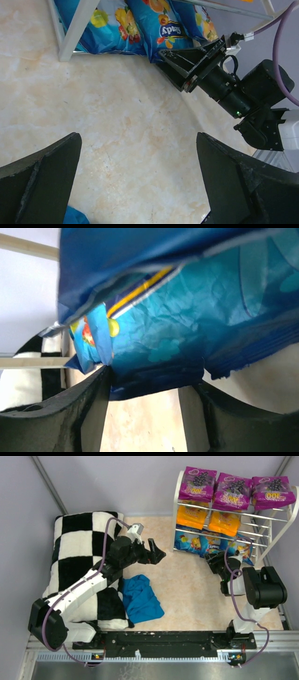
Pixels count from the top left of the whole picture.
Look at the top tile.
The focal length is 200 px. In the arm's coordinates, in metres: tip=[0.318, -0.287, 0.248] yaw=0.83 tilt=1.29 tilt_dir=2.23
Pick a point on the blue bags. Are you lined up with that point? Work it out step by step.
Blue bags: at (161, 27)
Where the gripper would land if lowered vertically: (69, 166)
Offset right in the image ≈ 0.125 m
Offset up in the image ≈ 0.272 m
Image right, in the arm's axes = (cos(yaw), sin(yaw)) = (cos(0.83), sin(0.83)) = (0.675, 0.738)
Image up, in the arm's axes = (-sin(yaw), cos(yaw)) = (-0.738, 0.675)
Move = offset right × image right + offset up × image up = 0.125 × (0.675, 0.738) + 0.272 × (-0.738, 0.675) = (-0.116, 0.276) m
Target = tip + move = (0.318, -0.287) + (-0.116, 0.276) = (0.202, -0.011) m
Distance to move = √((-0.116)² + 0.276²) = 0.299 m
Lined up (within 0.02 m)? 0.299 ≥ 0.02, so no
